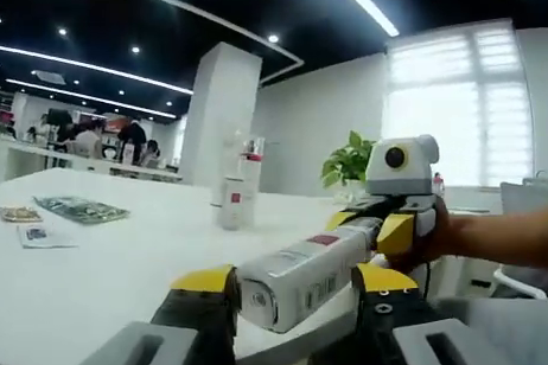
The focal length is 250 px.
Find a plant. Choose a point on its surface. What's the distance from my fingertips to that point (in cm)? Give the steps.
Where the fingertips would meet: pixel (285, 247), depth: about 12.4 cm
Plant: pixel (344, 166), depth: about 124.0 cm
Ahead = object depth - fingertip depth = 124.0 - 12.4 = 111.6 cm
Right of the fingertips: about 27.2 cm
Down from the fingertips: about 2.9 cm
Straight-line distance = sqrt(ahead^2 + right^2 + down^2) = sqrt(111.6^2 + 27.2^2 + 2.9^2) = 114.9 cm
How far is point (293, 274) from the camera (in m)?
0.088
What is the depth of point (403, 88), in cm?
252.3
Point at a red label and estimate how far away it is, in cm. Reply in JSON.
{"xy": [325, 239], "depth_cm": 12.5}
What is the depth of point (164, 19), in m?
2.745
